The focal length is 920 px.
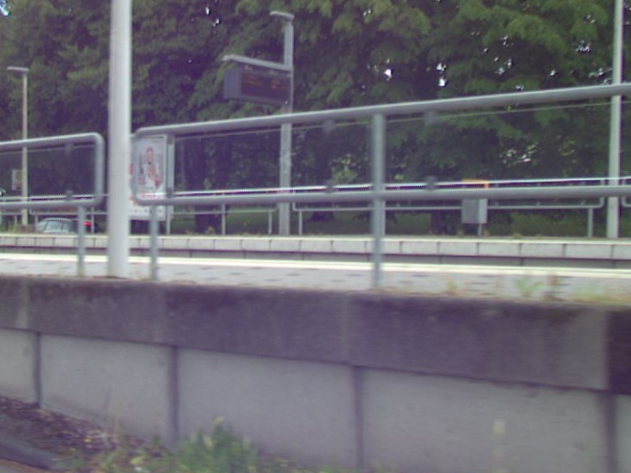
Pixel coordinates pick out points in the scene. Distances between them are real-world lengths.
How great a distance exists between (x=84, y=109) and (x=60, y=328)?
87.6 feet

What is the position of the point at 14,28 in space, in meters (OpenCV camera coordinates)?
(-11.32, -7.63, 33.19)

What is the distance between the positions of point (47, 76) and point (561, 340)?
30.7m

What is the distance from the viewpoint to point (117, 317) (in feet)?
17.6

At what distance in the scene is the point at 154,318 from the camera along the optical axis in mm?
5235

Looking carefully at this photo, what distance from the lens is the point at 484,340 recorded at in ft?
13.9

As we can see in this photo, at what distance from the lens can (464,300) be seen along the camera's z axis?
167 inches

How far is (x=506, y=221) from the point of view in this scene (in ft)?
122

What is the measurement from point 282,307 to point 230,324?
33 cm

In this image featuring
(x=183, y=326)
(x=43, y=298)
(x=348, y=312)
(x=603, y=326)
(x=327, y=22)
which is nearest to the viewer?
(x=603, y=326)

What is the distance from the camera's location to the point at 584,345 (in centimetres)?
399

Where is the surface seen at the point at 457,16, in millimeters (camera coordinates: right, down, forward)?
(3555, -5520, 24366)

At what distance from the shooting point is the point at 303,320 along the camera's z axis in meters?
4.69

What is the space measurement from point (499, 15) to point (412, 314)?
20279 millimetres

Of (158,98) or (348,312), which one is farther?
(158,98)

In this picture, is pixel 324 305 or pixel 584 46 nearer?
pixel 324 305

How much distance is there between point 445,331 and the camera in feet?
14.3

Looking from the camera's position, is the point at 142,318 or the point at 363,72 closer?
the point at 142,318

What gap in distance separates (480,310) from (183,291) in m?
1.68

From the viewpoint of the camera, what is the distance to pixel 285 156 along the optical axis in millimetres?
37094

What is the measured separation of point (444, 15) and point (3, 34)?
2169cm

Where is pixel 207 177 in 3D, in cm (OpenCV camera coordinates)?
(-452, -241, 3808)

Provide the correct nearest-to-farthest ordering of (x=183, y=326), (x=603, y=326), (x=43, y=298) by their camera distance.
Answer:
(x=603, y=326)
(x=183, y=326)
(x=43, y=298)
